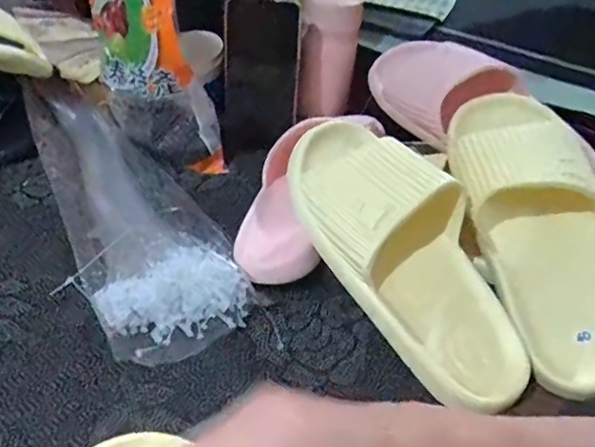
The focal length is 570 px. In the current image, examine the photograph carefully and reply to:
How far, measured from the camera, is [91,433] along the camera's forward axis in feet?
1.242

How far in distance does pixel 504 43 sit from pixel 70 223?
0.514 metres

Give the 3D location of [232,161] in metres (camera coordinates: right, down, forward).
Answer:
(-0.074, -0.071, 0.641)

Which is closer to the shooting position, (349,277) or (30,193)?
(349,277)

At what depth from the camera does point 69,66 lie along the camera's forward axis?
0.648 meters

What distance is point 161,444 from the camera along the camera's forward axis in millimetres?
356

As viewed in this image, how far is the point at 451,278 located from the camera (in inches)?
17.28

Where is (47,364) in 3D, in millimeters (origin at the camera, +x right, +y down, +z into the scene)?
(-183, 104, 416)

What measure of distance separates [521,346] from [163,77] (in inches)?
15.35

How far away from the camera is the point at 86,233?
1.699 ft

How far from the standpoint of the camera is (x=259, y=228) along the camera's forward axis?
508mm

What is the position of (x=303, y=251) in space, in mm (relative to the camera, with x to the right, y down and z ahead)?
(5, 23, 468)

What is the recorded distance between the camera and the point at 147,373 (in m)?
0.413

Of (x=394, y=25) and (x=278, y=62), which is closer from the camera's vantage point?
(x=278, y=62)

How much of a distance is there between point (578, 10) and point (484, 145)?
43.7 cm

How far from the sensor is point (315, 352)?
1.449ft

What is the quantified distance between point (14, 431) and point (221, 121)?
0.374 m

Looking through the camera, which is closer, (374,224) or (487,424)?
(487,424)

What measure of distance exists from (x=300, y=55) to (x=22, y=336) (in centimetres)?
38.2

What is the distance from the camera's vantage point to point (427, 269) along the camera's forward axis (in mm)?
440

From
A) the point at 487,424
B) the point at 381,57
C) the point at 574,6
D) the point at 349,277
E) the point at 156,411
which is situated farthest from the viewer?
the point at 574,6

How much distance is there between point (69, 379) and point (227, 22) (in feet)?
1.255

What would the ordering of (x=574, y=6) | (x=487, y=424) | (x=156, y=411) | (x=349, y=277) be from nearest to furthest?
(x=487, y=424), (x=156, y=411), (x=349, y=277), (x=574, y=6)
